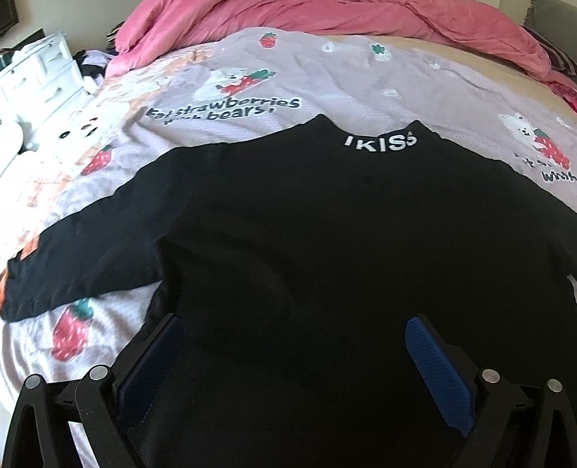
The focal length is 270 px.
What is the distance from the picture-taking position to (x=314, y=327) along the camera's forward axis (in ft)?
0.574

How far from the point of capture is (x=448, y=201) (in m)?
0.236

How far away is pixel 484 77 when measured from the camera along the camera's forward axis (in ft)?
1.384

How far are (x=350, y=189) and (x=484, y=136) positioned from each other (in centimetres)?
27.2

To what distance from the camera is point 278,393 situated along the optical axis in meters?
0.147

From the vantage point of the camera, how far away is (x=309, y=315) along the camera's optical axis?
0.181m

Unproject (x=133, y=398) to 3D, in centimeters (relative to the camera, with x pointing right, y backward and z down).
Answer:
(-4.9, -6.2, 5.1)

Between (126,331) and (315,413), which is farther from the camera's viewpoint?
(126,331)

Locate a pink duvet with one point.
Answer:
[315, 4]

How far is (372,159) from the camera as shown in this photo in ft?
0.921

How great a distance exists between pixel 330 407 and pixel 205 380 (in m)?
0.081

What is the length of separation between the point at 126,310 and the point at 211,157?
0.179m

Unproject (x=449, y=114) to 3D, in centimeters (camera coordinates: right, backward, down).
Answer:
(26.0, -35.0, -19.7)

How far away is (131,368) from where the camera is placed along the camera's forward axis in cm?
6.9

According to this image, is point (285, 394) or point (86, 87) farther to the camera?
point (86, 87)

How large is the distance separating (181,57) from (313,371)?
0.865 m

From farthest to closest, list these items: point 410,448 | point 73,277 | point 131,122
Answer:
point 131,122 > point 73,277 > point 410,448

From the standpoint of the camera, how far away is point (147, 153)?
0.319 meters

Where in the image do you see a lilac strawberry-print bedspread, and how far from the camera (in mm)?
[381,82], 405 mm
